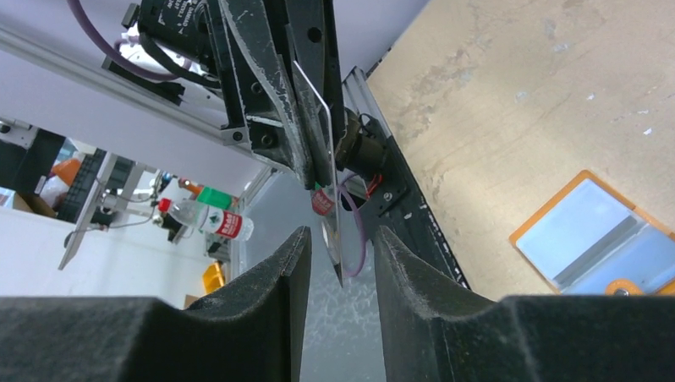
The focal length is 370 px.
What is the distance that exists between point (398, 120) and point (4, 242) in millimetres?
2945

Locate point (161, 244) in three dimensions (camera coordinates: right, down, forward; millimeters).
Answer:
(-1399, 428, 2946)

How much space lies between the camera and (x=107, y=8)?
670mm

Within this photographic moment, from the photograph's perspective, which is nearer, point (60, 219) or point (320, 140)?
point (320, 140)

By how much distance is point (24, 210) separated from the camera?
8.757ft

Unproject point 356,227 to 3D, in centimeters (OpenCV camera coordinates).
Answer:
(3.2, 6.2, 62.0)

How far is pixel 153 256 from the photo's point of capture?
286.3 cm

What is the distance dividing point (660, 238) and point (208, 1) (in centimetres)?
35.9

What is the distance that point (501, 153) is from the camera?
0.447 meters

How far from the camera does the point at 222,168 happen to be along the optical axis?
1.067 metres

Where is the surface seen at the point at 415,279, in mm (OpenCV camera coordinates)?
(19, 21, 88)

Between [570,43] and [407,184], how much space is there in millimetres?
271

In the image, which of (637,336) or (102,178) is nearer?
(637,336)

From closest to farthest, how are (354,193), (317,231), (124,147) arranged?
(354,193) < (317,231) < (124,147)

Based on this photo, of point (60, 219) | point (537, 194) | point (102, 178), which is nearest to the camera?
point (537, 194)

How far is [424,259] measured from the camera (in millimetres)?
484

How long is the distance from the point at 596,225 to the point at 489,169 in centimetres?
14.8

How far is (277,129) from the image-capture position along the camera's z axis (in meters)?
0.209

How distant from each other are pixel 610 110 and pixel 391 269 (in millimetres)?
384

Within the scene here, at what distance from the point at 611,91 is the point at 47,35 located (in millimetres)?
937

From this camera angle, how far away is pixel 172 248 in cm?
298.6

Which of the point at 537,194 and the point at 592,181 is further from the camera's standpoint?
the point at 537,194

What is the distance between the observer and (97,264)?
261.7cm
